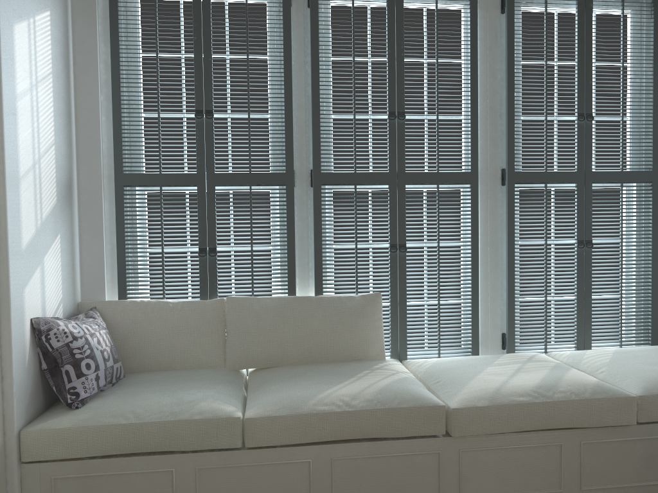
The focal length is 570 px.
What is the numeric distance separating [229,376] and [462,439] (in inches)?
41.2

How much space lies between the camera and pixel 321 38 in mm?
2899

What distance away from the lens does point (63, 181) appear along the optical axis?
2536 millimetres

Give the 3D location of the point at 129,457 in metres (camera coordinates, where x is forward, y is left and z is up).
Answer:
(2.06, 0.72, -0.76)

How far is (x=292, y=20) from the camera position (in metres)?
2.87

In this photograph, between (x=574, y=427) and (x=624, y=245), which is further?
(x=624, y=245)

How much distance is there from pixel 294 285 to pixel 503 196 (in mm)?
1211

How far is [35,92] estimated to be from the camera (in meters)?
2.23

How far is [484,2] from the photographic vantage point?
2.98m

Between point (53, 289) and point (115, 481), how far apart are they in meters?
0.83

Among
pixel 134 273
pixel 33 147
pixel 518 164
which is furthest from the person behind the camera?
pixel 518 164

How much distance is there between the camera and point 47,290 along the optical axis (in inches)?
91.2

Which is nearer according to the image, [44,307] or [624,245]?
[44,307]

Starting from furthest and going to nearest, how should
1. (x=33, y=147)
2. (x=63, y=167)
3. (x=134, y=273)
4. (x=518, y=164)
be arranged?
(x=518, y=164), (x=134, y=273), (x=63, y=167), (x=33, y=147)

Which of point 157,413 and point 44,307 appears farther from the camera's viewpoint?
point 44,307

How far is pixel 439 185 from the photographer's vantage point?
9.96ft

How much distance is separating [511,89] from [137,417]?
2.36 metres

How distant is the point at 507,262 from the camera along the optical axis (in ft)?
9.83

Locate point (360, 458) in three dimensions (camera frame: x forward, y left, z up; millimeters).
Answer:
(2171, -121, -809)

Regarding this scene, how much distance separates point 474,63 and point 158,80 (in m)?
1.59

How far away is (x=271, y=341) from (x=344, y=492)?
0.80 metres

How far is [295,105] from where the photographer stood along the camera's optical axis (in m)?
2.88

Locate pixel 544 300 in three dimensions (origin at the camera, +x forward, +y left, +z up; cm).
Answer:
(303, -115, -29)
